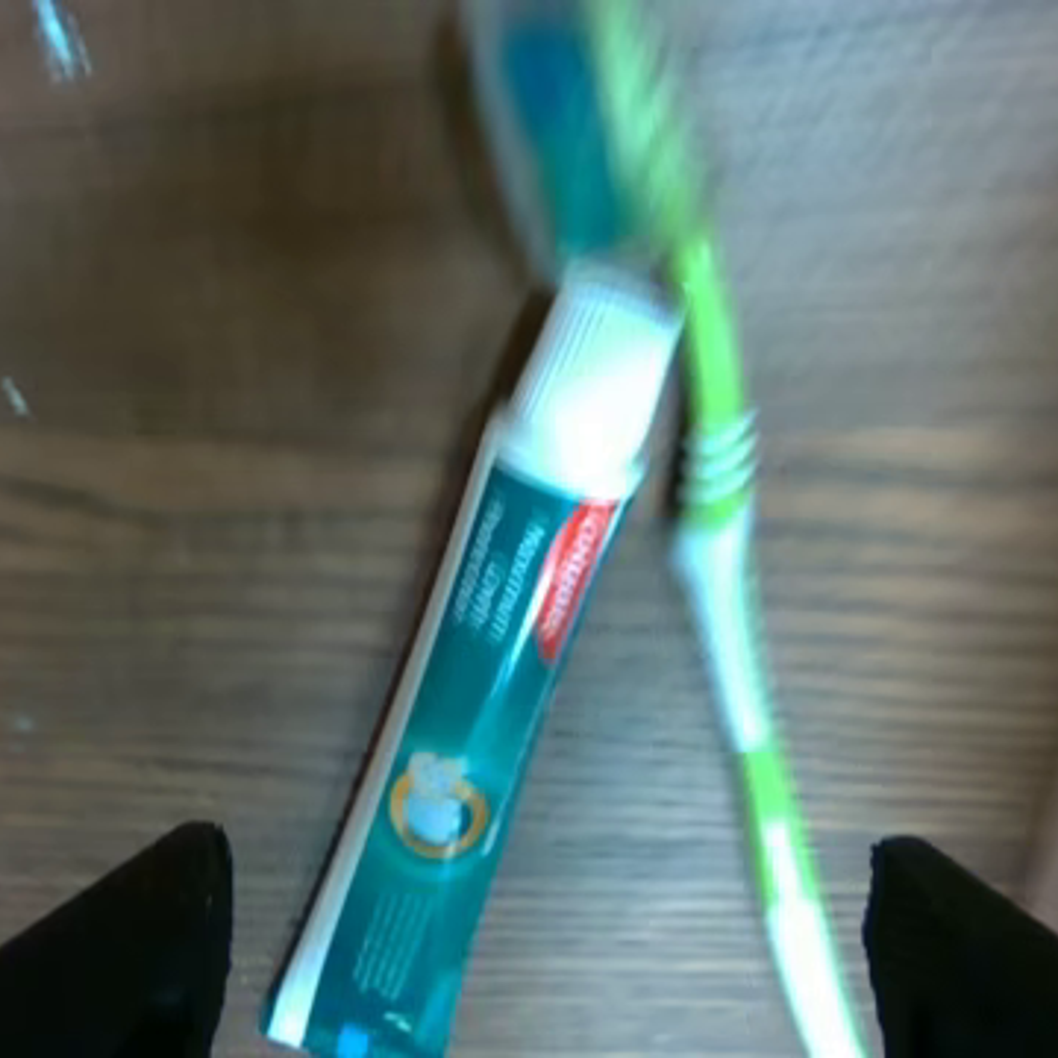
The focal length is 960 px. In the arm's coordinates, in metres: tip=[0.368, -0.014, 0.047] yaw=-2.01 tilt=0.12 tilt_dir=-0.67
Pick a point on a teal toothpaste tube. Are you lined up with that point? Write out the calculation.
Teal toothpaste tube: pixel (362, 1003)
Spot straight below the gripper: (545, 684)
Gap right in the image ≈ -0.031 m
Gap up in the image ≈ -0.068 m
Image right, in the arm's axes = (cos(yaw), sin(yaw)) = (cos(-2.01), sin(-2.01)) = (-0.425, -0.905)
Image up, in the arm's axes = (-sin(yaw), cos(yaw)) = (0.905, -0.425)
Move = gap right × image right + gap up × image up = -0.031 × (-0.425, -0.905) + (-0.068) × (0.905, -0.425) = (-0.048, 0.057) m
Goal = tip + move = (0.368, -0.014) + (-0.048, 0.057) = (0.320, 0.043) m
Length of the move = √((-0.048)² + 0.057²) = 0.075 m
Lined up (within 0.02 m)? 0.075 ≥ 0.02, so no
